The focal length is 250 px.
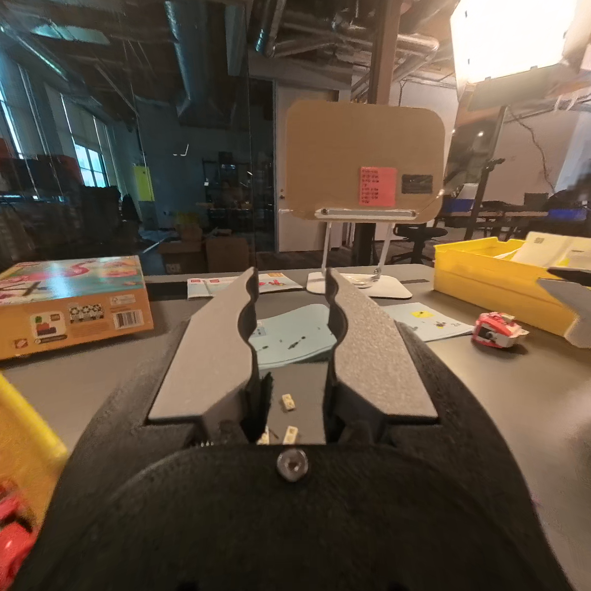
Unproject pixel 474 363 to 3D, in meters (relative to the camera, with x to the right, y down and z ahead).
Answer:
(0.226, 0.086, 0.313)

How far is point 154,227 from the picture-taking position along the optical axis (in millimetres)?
4692

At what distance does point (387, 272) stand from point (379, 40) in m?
3.10

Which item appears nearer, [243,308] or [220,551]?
[220,551]

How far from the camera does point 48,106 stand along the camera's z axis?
4.22 meters

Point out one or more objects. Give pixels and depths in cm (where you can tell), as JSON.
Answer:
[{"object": "closed booklet", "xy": [223, 284]}, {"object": "orange toy box", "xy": [70, 303], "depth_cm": 30.9}, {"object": "yellow tray", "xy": [479, 275], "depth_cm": 46.9}, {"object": "white stand", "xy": [364, 160], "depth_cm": 51.4}, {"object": "counter", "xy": [483, 398]}, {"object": "open pale blue booklet", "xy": [291, 339], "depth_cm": 34.6}]

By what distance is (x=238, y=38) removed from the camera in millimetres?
2749

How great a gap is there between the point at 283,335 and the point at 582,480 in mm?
299

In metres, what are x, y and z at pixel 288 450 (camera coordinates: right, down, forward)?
(-0.002, 0.033, 0.052)

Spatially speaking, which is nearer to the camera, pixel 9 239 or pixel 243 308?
pixel 243 308

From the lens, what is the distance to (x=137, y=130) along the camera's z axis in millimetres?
4627

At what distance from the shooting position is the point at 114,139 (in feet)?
15.33

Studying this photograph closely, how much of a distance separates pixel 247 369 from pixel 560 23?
102.0cm

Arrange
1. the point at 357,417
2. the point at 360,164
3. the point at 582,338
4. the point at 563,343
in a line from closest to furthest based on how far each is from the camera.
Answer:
the point at 357,417, the point at 582,338, the point at 563,343, the point at 360,164

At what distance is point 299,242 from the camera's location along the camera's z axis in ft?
14.19

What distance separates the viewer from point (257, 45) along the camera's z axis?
2802 millimetres

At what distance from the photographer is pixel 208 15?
2.92 metres

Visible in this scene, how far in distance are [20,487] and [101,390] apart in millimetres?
133
